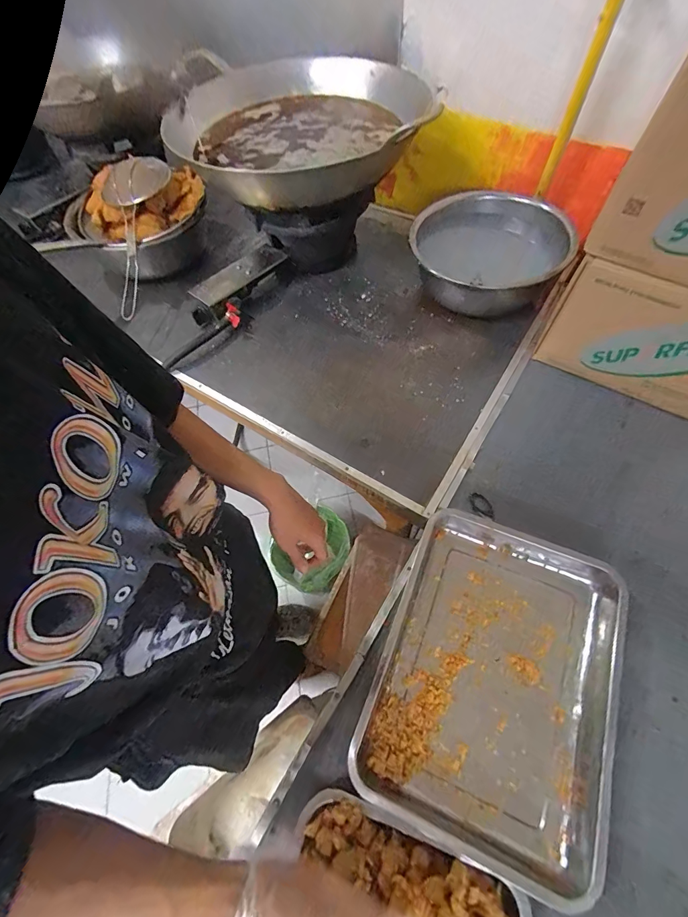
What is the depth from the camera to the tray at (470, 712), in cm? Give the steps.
Opposite edges: (567, 551), (462, 857)
Actual span across the line of sight: about 44.4 cm
Span in the image = sqrt((567 - 462)^2 + (857 - 551)^2) = 324 px
Focal length: about 380 px
Distance = focal length * actual span / span in the image = 380 * 44.4 / 324 = 52.1 cm
